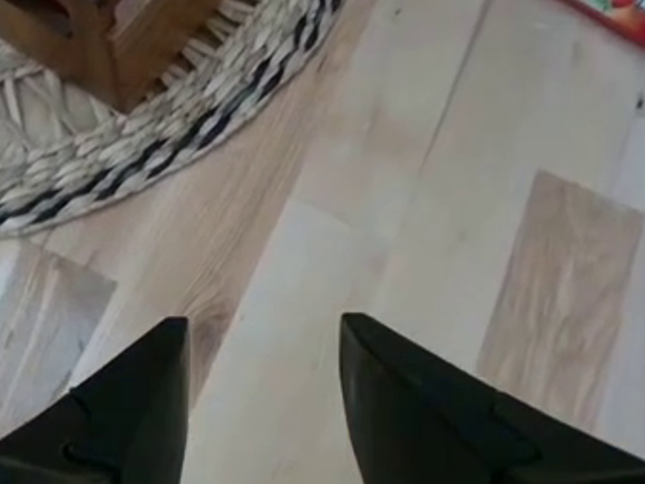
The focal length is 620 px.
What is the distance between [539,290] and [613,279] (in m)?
0.031

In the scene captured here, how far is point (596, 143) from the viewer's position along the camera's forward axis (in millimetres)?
279

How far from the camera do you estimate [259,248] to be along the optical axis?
0.768ft

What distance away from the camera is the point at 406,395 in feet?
0.263

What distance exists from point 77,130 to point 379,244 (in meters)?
0.126

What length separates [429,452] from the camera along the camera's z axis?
0.247 ft

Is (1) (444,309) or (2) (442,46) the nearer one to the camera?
(1) (444,309)

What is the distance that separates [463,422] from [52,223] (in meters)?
0.189

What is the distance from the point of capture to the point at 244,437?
0.212 meters

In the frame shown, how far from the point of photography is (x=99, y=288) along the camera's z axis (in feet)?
0.709

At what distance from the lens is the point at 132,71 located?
0.705ft

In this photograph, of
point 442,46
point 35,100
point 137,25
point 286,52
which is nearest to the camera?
point 137,25

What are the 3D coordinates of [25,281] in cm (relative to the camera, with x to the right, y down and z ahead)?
(-10.8, 1.4, 21.1)

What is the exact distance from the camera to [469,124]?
0.885 feet

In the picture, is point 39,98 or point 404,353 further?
point 39,98

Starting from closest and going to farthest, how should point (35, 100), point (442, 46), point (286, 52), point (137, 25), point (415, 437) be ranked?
point (415, 437) → point (137, 25) → point (35, 100) → point (286, 52) → point (442, 46)

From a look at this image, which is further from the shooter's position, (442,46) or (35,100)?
(442,46)

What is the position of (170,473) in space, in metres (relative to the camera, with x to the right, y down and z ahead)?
(-0.021, 0.032, 0.084)

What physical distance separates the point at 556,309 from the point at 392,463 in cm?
18.3

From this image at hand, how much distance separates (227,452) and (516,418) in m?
0.156

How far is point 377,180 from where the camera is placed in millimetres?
253

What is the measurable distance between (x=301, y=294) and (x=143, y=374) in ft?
0.508

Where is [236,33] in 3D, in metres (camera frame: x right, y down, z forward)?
(-0.036, -0.087, 0.255)
